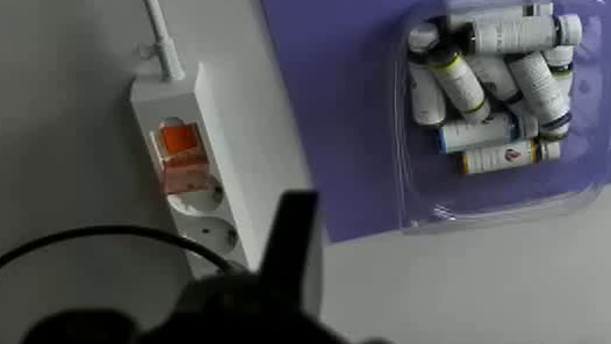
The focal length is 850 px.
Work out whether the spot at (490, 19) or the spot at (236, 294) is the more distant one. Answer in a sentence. The spot at (490, 19) lies farther out.
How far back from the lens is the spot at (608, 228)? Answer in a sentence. It's about 72.3 centimetres away.
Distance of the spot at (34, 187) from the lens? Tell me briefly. About 68.3 centimetres.
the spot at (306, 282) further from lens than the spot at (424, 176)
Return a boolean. False
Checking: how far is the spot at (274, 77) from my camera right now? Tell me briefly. 62.9 centimetres or so.
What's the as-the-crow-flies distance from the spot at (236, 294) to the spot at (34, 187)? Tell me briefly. Around 59.8 centimetres, point to point.
